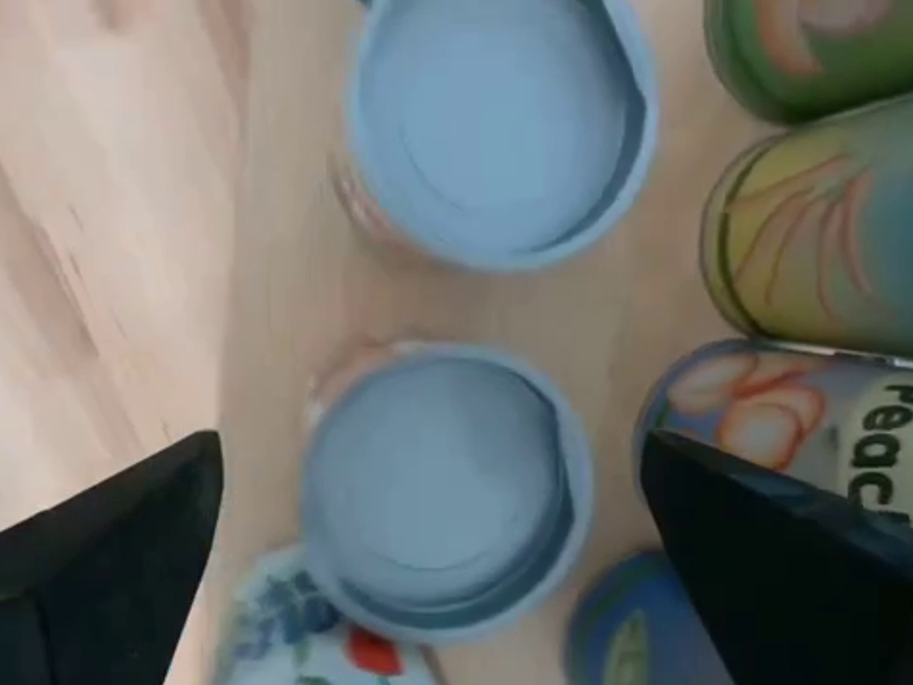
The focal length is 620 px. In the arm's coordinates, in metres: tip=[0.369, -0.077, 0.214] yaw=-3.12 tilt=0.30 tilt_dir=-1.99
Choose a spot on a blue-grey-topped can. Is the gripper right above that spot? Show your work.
Blue-grey-topped can: pixel (434, 486)
Where the gripper would land: (422, 429)
Offset right in the picture ≈ 0.003 m
Offset up in the picture ≈ -0.012 m
Picture right, in the arm's axes = (cos(yaw), sin(yaw)) = (cos(-3.12), sin(-3.12)) = (-1.000, -0.022)
Picture up, in the arm's axes = (-sin(yaw), cos(yaw)) = (0.022, -1.000)
Move = offset right × picture right + offset up × picture up = 0.003 × (-1.000, -0.022) + (-0.012) × (0.022, -1.000) = (-0.003, 0.012) m
Target = tip + move = (0.369, -0.077) + (-0.003, 0.012) = (0.366, -0.065) m
Length of the move = √((-0.003)² + 0.012²) = 0.012 m
Lined up (within 0.02 m)? 0.012 < 0.02, so yes
